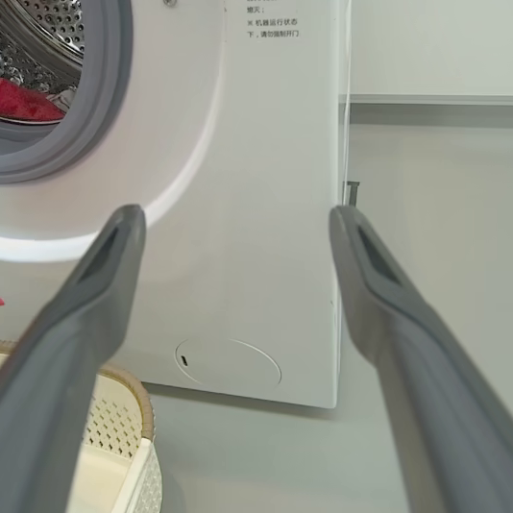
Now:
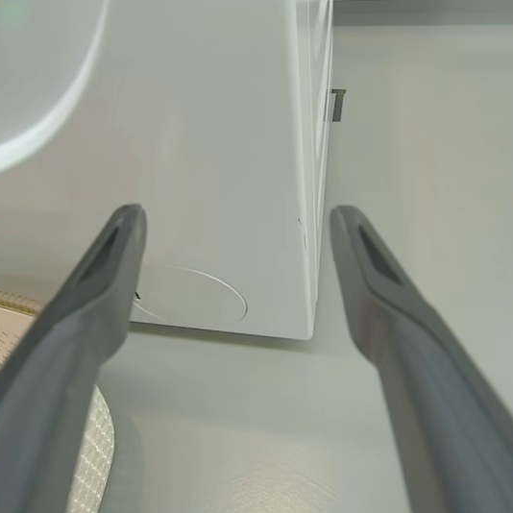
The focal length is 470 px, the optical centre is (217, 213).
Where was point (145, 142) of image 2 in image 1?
[216, 241]
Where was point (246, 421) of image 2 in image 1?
[279, 481]
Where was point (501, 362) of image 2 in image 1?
hidden
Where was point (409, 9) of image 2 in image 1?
[415, 110]
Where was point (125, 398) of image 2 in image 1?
[174, 460]
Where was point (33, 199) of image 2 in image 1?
hidden
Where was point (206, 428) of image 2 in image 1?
[243, 487]
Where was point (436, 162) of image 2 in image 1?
[443, 251]
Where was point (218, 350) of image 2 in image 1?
[252, 416]
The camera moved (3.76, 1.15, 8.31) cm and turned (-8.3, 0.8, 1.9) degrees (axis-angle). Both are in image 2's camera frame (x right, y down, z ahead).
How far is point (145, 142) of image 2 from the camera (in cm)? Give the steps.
Match in image 1: (216, 241)
Lens distortion: small
Without the rotation = (216, 241) rotated by (8.3, -0.8, -1.9) degrees = (209, 173)
Parallax in x = 209 - 145 = 64 px
Pixels from centre = 209 - 217 = -8 px
Depth = (focal length · move right - pixels from centre · move ahead) / parallax = (470 · 3.76 - (-8) · 8.31) / 64 = (1767.2 - (-66.48)) / 64 = 1833.68 / 64 = 28.7 cm
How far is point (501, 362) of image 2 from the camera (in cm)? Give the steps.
Match in image 1: hidden, so can't triangulate
Depth ≈ 41.1 cm
